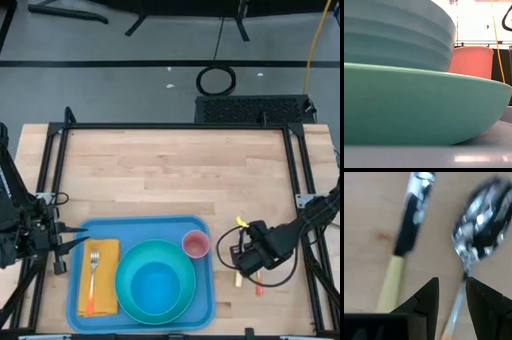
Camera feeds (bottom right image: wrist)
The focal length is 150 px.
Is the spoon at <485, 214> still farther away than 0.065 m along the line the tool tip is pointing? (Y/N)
N.
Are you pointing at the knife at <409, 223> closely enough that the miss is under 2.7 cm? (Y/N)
N.
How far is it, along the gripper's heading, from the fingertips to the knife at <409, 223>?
Approx. 0.037 m.
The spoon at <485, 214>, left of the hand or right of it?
Right.
